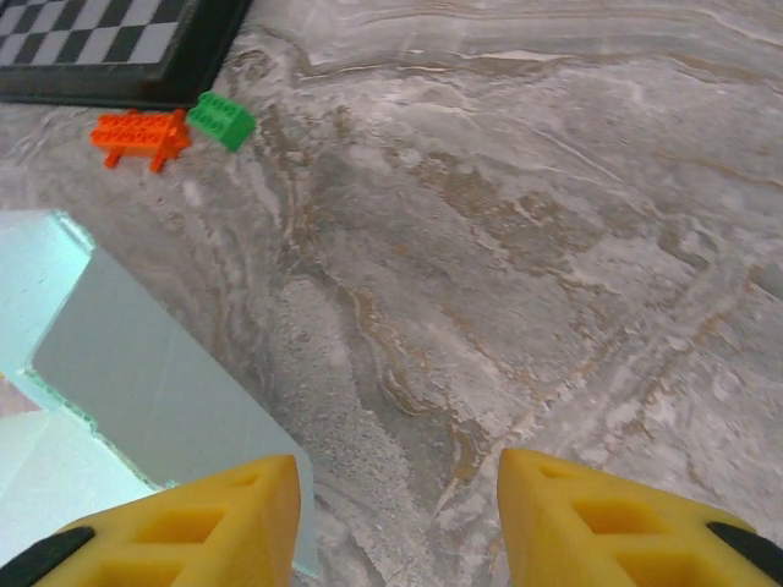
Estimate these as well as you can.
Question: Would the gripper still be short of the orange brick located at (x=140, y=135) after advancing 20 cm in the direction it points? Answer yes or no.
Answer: Yes.

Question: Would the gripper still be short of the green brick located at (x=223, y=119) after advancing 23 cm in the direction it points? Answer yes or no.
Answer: Yes.

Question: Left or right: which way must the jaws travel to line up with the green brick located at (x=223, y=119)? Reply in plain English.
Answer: For alignment with the green brick located at (x=223, y=119), the direction of travel is left.

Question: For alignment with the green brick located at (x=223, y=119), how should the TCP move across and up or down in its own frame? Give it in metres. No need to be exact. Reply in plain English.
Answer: The sideways and vertical offset from the gripper's axis to the green brick located at (x=223, y=119) is 0.13 m left and 0.04 m up.

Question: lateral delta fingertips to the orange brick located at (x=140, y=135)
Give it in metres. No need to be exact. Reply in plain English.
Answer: The off-center distance of the orange brick located at (x=140, y=135) from the gripper centerline is 0.21 m left.

